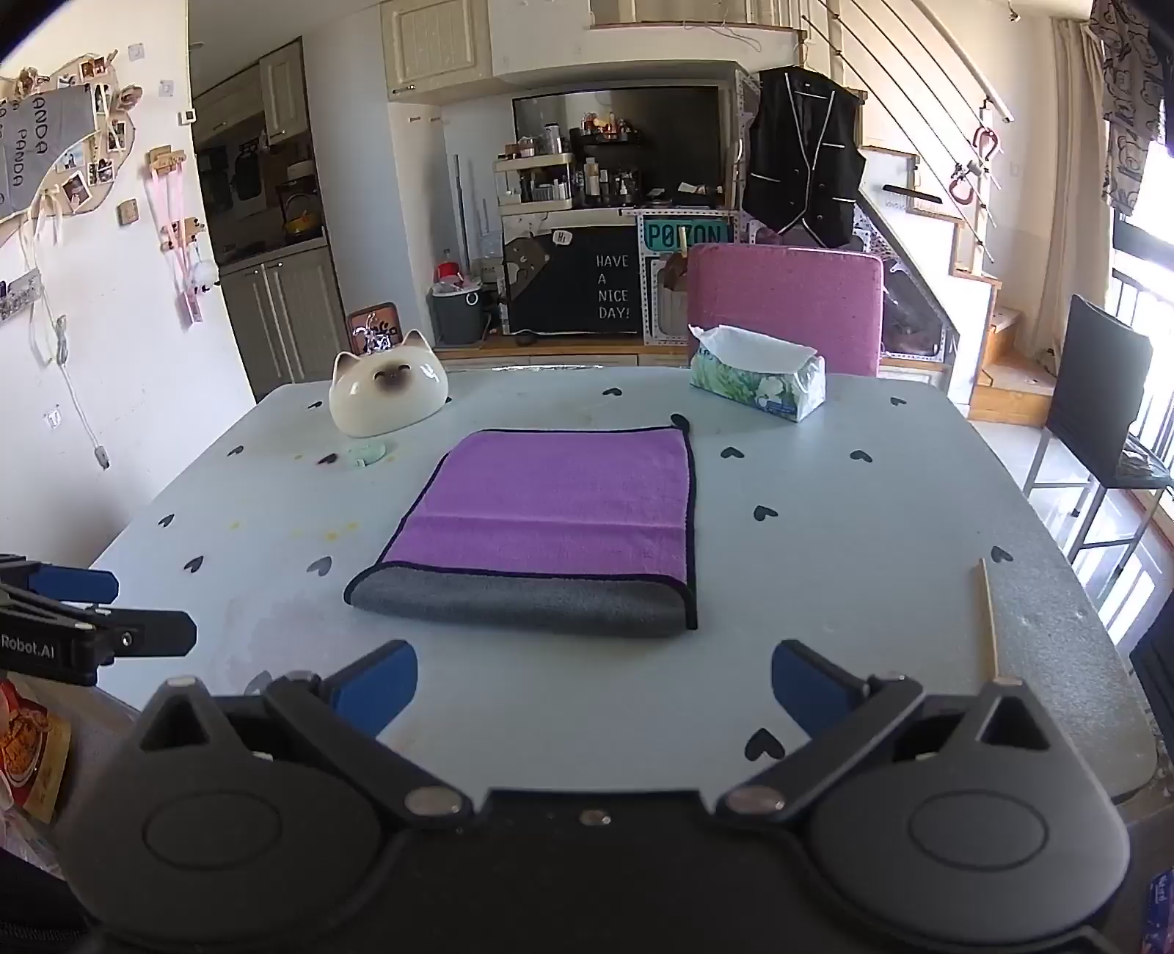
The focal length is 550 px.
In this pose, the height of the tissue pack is eight centimetres.
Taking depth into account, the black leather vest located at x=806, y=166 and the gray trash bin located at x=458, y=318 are one hundred sixty-four centimetres apart.
